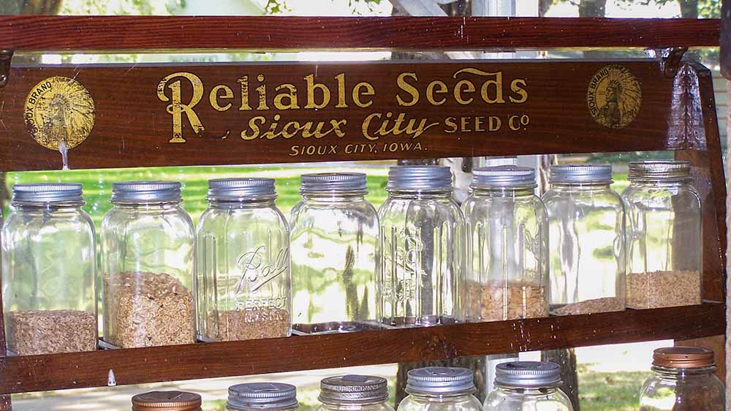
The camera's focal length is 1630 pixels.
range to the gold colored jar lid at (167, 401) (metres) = 1.71
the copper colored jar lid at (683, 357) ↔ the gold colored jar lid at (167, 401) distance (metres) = 0.61
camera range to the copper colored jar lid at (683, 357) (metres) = 1.91
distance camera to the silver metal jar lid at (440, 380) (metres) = 1.76
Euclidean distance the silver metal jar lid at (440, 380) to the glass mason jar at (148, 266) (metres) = 0.34
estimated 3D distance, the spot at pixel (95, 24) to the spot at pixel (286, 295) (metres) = 0.36
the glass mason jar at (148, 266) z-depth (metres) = 1.74
